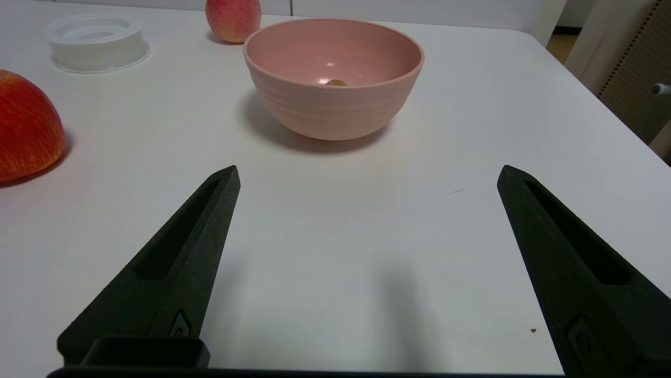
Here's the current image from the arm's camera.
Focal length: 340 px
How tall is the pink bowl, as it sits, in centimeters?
I'd say 7.6cm.
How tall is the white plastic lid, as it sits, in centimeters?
It's 3.3cm tall.
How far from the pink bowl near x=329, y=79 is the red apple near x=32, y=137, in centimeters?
Looks like 25.3cm.
